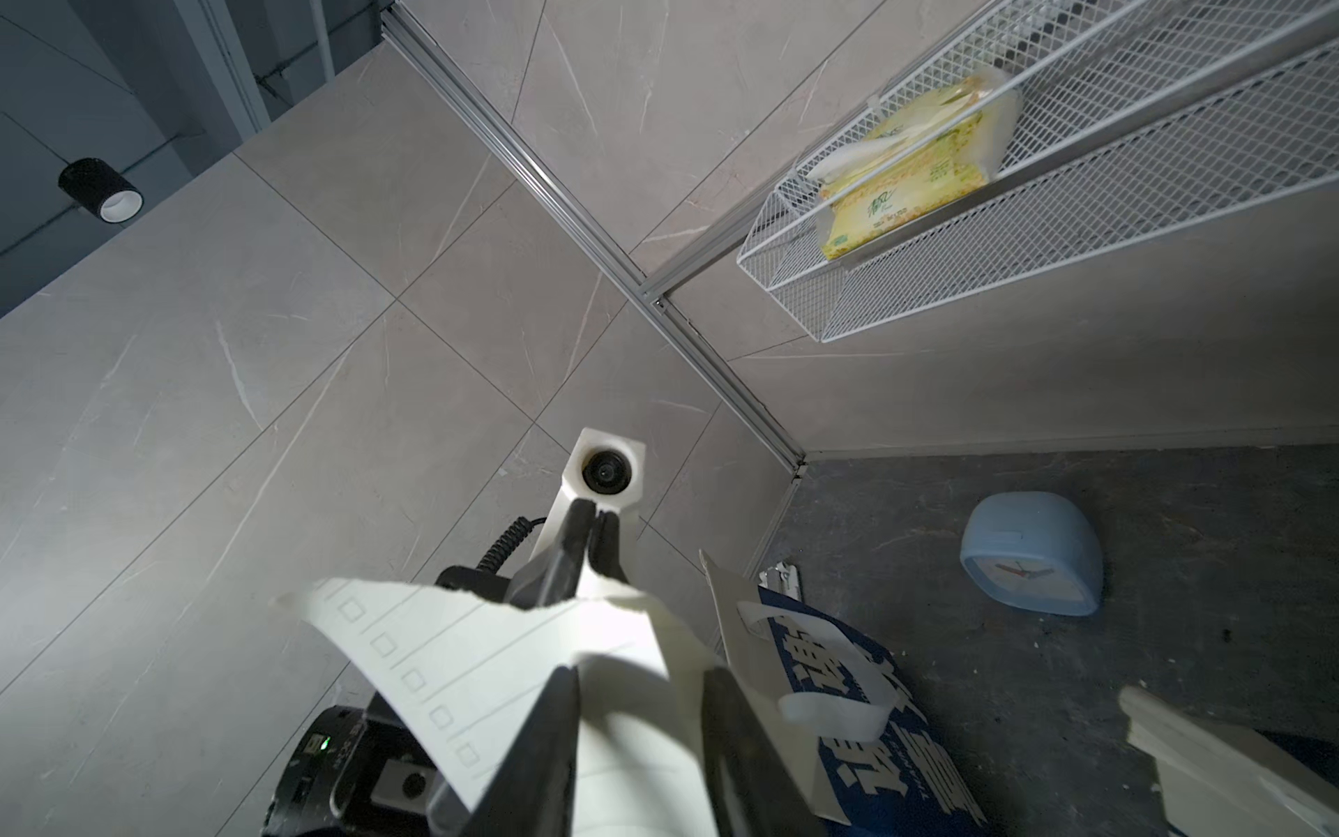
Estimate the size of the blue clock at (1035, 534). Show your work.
Actual size ≈ 10.8 cm
Endpoints: (1027, 609), (1040, 491)
Size in pixels = sqrt((1040 - 1027)^2 + (609 - 491)^2) = 119 px
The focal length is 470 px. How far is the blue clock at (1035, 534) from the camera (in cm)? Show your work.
Distance from the camera = focal length * actual size / size in pixels = 470 * 10.8 / 119 = 42.7 cm
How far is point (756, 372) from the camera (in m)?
0.834
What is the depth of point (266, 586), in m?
0.578
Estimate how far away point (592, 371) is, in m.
0.777
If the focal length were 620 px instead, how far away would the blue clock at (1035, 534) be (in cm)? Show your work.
Distance from the camera = focal length * actual size / size in pixels = 620 * 10.8 / 119 = 56.3 cm
